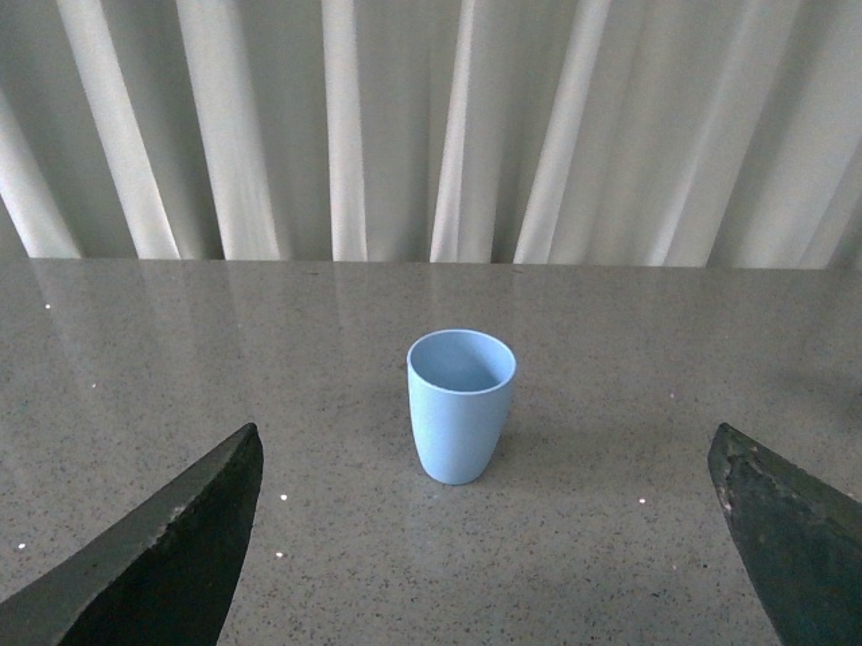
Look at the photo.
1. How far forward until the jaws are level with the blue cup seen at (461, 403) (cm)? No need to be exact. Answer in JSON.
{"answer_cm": 21}
